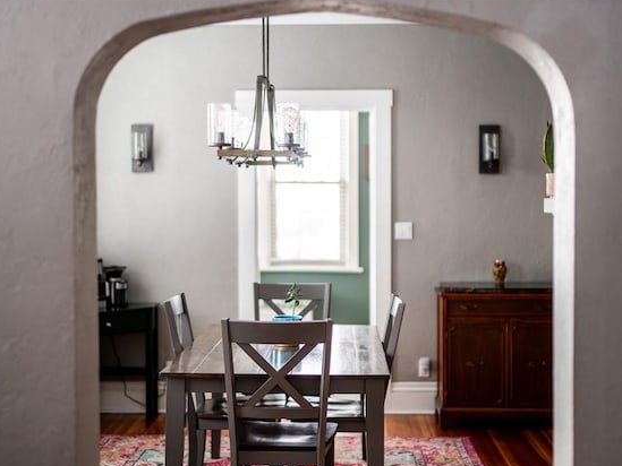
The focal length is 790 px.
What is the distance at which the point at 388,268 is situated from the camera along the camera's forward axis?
520 centimetres

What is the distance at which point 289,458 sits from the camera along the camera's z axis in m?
3.02

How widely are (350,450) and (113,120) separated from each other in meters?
2.63

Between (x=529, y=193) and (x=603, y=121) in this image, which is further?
(x=529, y=193)

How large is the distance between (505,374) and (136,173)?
272cm

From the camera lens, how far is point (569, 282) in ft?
6.50

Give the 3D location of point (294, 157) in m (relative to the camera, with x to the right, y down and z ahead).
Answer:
(-0.08, -0.34, 3.55)

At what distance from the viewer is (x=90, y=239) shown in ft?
6.85

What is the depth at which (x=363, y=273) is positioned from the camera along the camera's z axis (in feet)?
22.1

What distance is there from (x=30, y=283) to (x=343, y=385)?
150 centimetres

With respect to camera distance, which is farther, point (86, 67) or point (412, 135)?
point (412, 135)

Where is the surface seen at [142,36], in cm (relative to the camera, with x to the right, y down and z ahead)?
(-44, -51, 205)

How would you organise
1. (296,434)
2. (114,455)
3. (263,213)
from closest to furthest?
(296,434) < (114,455) < (263,213)

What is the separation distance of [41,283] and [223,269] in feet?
10.7

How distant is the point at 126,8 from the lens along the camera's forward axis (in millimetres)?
1950

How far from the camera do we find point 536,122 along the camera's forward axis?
515 centimetres

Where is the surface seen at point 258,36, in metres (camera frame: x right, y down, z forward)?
(-0.34, -1.28, 5.16)

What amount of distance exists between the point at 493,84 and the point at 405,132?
2.17 feet

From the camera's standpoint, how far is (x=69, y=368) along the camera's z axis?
6.55ft

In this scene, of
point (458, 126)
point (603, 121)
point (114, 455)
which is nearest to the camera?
point (603, 121)

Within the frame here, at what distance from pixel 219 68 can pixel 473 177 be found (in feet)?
5.95

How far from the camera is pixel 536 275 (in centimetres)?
521
